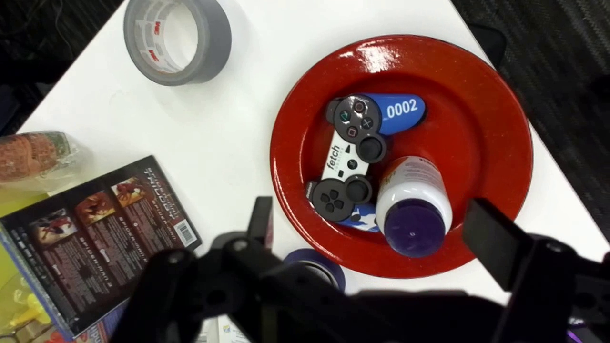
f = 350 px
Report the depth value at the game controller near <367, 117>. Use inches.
13.2 inches
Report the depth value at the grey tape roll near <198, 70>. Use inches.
14.3 inches
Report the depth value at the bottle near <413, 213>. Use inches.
11.0 inches
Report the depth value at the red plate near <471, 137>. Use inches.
14.1 inches
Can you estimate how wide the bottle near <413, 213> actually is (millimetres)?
62 millimetres
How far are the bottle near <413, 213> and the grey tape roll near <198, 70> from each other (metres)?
0.256 metres
